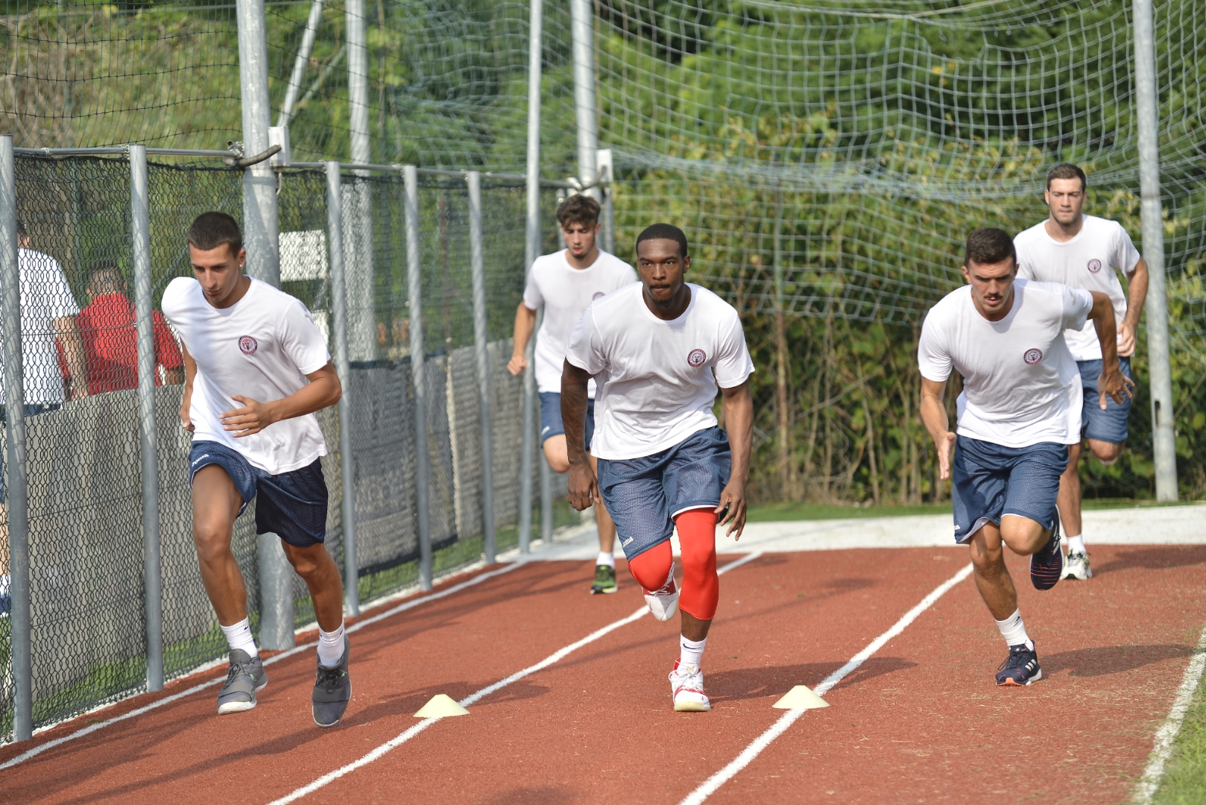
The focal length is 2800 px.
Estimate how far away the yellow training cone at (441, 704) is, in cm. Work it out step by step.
Edge pixels: (413, 715), (466, 709)
Real size: about 23.6 cm
Size in the image = sqrt((466 - 413)^2 + (715 - 709)^2) = 53 px
Depth = focal length * real size / size in the image = 2800 * 23.6 / 53 = 1246.8 cm
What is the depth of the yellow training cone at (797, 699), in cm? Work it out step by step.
Edge pixels: (772, 705), (829, 705)
Real size: about 23.8 cm
Size in the image = 829 - 772 = 57 px
Depth = focal length * real size / size in the image = 2800 * 23.8 / 57 = 1169.1 cm
